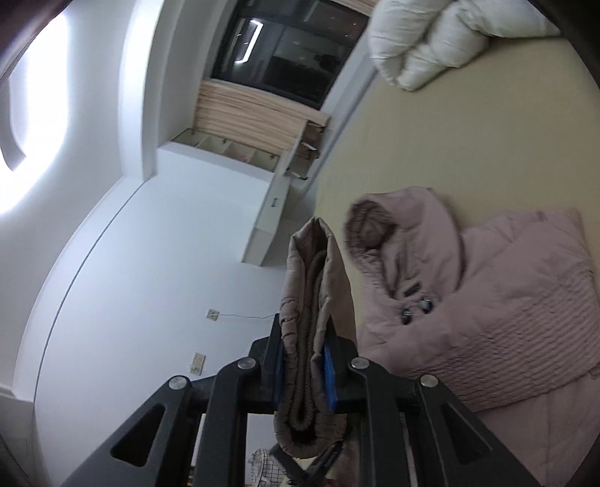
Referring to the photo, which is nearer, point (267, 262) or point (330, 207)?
point (330, 207)

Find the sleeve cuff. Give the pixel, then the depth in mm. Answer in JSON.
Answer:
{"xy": [311, 299], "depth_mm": 109}

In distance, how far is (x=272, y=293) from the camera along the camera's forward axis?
6.897 feet

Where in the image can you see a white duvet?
(431, 38)

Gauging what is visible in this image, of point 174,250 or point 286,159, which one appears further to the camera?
point 286,159

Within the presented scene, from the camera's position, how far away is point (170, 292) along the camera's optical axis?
5.501 ft

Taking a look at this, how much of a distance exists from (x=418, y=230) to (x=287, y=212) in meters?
2.380

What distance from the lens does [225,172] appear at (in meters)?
2.296

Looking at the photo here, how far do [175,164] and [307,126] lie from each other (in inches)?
65.74

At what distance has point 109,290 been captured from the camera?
4.652 feet

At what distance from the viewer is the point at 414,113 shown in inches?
21.59

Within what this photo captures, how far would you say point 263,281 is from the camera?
213.3cm

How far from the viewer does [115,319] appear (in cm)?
132.8

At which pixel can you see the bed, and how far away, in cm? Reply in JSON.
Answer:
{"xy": [468, 131], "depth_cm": 32.4}

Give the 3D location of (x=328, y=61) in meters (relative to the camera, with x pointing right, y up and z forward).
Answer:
(0.377, 2.523, 2.134)

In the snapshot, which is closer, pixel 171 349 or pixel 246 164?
pixel 171 349

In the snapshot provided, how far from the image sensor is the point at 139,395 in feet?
3.656

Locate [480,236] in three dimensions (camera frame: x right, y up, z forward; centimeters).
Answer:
(24.7, 3.0, 24.3)

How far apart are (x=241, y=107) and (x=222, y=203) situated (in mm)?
1344

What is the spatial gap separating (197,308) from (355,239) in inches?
62.19
